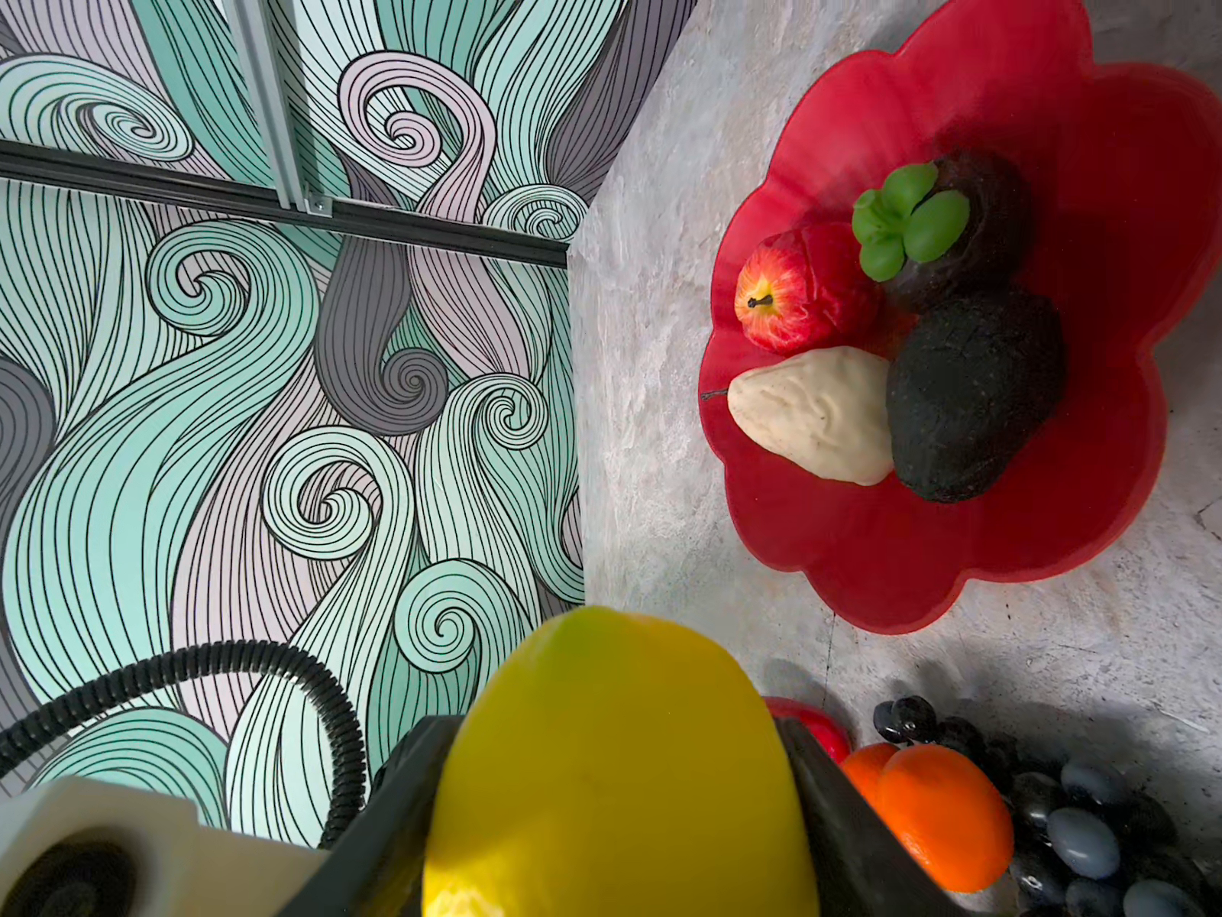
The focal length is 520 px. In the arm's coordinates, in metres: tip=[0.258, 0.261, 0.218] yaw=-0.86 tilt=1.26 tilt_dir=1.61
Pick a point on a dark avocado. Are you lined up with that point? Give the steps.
Dark avocado: at (970, 398)
Spot straight below the gripper: (1181, 649)
Offset right in the image: about -0.025 m
Offset up in the image: about 0.083 m
Image right, in the arm's axes = (cos(yaw), sin(yaw)) = (cos(-0.86), sin(-0.86)) = (0.652, -0.758)
Image up, in the arm's axes = (-sin(yaw), cos(yaw)) = (0.758, 0.652)
Move = offset right * image right + offset up * image up = -0.025 * (0.652, -0.758) + 0.083 * (0.758, 0.652) = (0.047, 0.073) m
Target = tip + move = (0.258, 0.261) + (0.047, 0.073) = (0.305, 0.334) m
Distance to move = sqrt(0.047^2 + 0.073^2) = 0.087 m
Lined up (within 0.02 m)? 0.087 >= 0.02, so no
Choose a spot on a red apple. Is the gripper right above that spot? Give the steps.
Red apple: at (787, 295)
Spot straight below the gripper: (1181, 649)
Offset right in the image: about -0.100 m
Offset up in the image: about 0.152 m
Image right, in the arm's axes = (cos(yaw), sin(yaw)) = (cos(-0.86), sin(-0.86)) = (0.652, -0.758)
Image up, in the arm's axes = (-sin(yaw), cos(yaw)) = (0.758, 0.652)
Move = offset right * image right + offset up * image up = -0.100 * (0.652, -0.758) + 0.152 * (0.758, 0.652) = (0.050, 0.175) m
Target = tip + move = (0.258, 0.261) + (0.050, 0.175) = (0.308, 0.436) m
Distance to move = sqrt(0.050^2 + 0.175^2) = 0.182 m
Lined up (within 0.02 m)? 0.182 >= 0.02, so no
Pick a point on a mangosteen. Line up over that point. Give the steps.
Mangosteen: at (962, 221)
Spot straight below the gripper: (1181, 649)
Offset right in the image: about -0.019 m
Offset up in the image: about 0.145 m
Image right, in the arm's axes = (cos(yaw), sin(yaw)) = (cos(-0.86), sin(-0.86)) = (0.652, -0.758)
Image up, in the arm's axes = (-sin(yaw), cos(yaw)) = (0.758, 0.652)
Move = offset right * image right + offset up * image up = -0.019 * (0.652, -0.758) + 0.145 * (0.758, 0.652) = (0.098, 0.109) m
Target = tip + move = (0.258, 0.261) + (0.098, 0.109) = (0.356, 0.370) m
Distance to move = sqrt(0.098^2 + 0.109^2) = 0.147 m
Lined up before moving (within 0.02 m)? 0.147 >= 0.02, so no
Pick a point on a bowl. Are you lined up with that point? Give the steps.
Bowl: at (1128, 237)
Spot straight below the gripper: (1181, 649)
Offset right in the image: about 0.015 m (as if seen from straight overhead; perspective puts the point's pixel left of the landing spot)
Offset up in the image: about 0.128 m
Image right, in the arm's axes = (cos(yaw), sin(yaw)) = (cos(-0.86), sin(-0.86)) = (0.652, -0.758)
Image up, in the arm's axes = (-sin(yaw), cos(yaw)) = (0.758, 0.652)
Move = offset right * image right + offset up * image up = 0.015 * (0.652, -0.758) + 0.128 * (0.758, 0.652) = (0.107, 0.072) m
Target = tip + move = (0.258, 0.261) + (0.107, 0.072) = (0.365, 0.333) m
Distance to move = sqrt(0.107^2 + 0.072^2) = 0.129 m
Lined up (within 0.02 m)? 0.129 >= 0.02, so no
